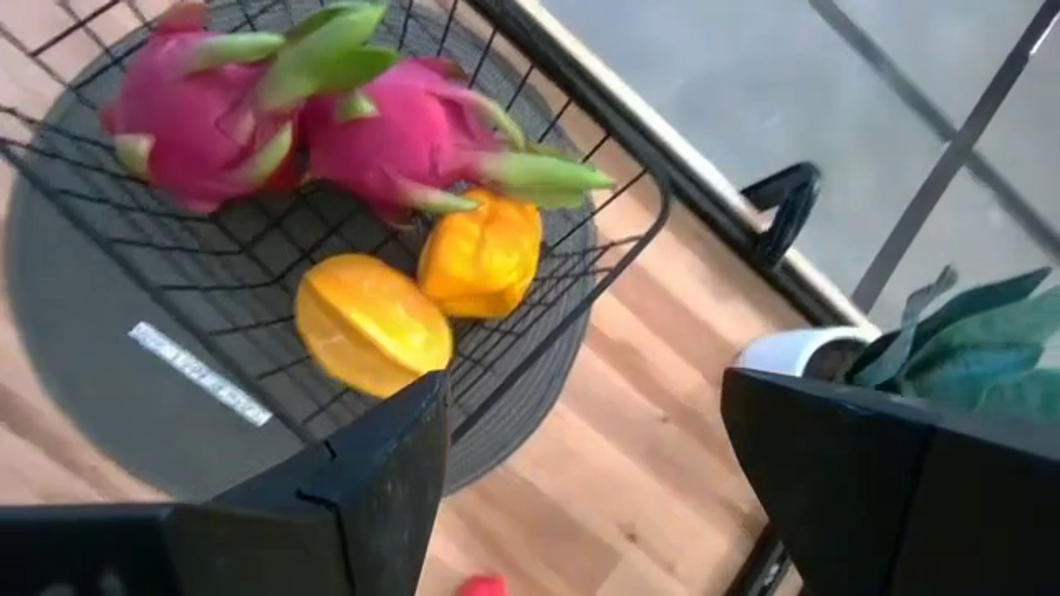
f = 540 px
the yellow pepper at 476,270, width 6.9 cm
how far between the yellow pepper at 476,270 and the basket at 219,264 17.2 cm
